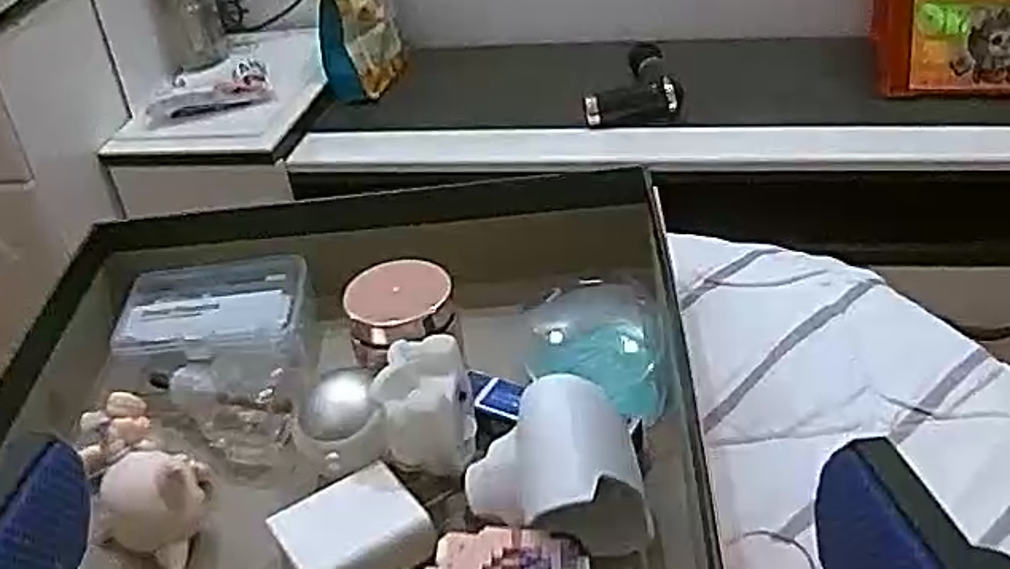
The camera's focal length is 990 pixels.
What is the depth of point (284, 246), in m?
0.47
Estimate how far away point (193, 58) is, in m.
1.55
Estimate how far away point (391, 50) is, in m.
1.49
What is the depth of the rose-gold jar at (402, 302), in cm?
39.4
